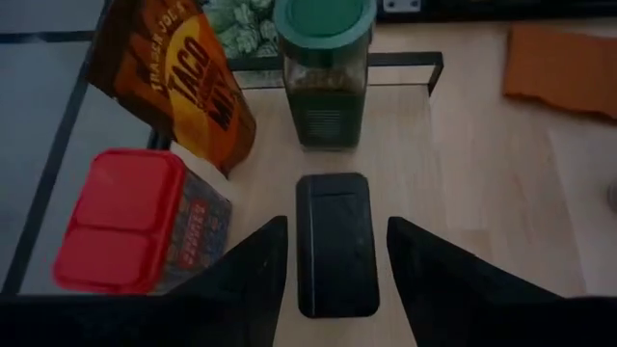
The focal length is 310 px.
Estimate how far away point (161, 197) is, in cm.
12.9
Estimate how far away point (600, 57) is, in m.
0.368
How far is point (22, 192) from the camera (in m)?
1.262
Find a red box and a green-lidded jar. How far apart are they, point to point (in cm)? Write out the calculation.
Red box: pixel (140, 221), depth ≈ 12.4 cm
Green-lidded jar: pixel (325, 67), depth ≈ 13.6 cm
Gap in the image plane ≈ 9.9 cm
Depth gap = 13.6 − 12.4 = 1.2 cm
Total distance = √(gap in the image plane² + depth gap²) = √(9.9² + 1.2²) = 10.0 cm
